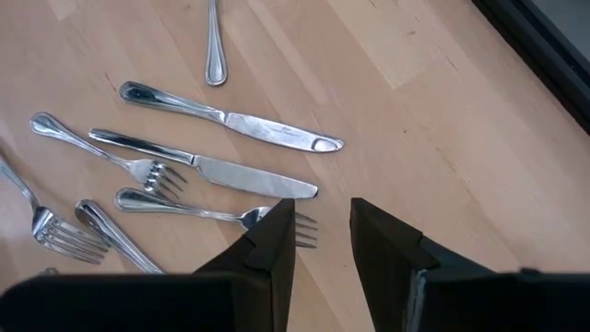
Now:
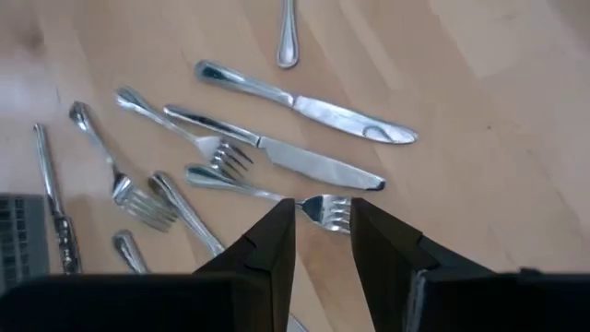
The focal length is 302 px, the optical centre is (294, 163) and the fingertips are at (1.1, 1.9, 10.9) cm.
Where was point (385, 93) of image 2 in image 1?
[311, 105]
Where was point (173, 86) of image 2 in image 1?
[97, 110]
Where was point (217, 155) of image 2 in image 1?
[150, 177]
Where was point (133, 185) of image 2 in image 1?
[56, 218]
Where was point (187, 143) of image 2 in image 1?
[117, 167]
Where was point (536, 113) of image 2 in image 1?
[442, 117]
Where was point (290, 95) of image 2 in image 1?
[222, 112]
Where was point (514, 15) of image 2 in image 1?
[417, 32]
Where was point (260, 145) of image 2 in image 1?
[194, 164]
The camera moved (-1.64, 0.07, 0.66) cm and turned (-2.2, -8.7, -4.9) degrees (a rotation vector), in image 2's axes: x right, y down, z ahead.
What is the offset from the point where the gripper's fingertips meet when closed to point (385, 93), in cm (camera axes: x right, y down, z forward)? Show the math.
Match in image 1: (311, 105)
Lens distortion: small, but the shift is too small to rely on once the turn is undone
Depth by eye ≈ 24.8 cm
Right of the camera = (x - centre x) * depth / focal length = (385 - 294) * 24.8 / 302 = 7.5 cm
Down from the camera = (y - centre y) * depth / focal length = (93 - 163) * 24.8 / 302 = -5.7 cm
From the fingertips = (right, down, depth) - fingertips = (7.5, -5.7, 24.8) - (1.1, 1.9, 10.9) = (6.4, -7.6, 13.9) cm
Would closing now pinch that exact spot? no
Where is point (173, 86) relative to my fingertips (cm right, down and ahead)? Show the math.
Match in image 1: (97, 110)
Lens distortion: small, but the shift is too small to rely on once the turn is undone
Depth by eye ≈ 30.7 cm
Right of the camera = (x - centre x) * depth / focal length = (173 - 294) * 30.7 / 302 = -12.3 cm
Down from the camera = (y - centre y) * depth / focal length = (86 - 163) * 30.7 / 302 = -7.8 cm
From the fingertips = (right, down, depth) - fingertips = (-12.3, -7.8, 30.7) - (1.1, 1.9, 10.9) = (-13.4, -9.7, 19.8) cm
Would closing now pinch that exact spot? no
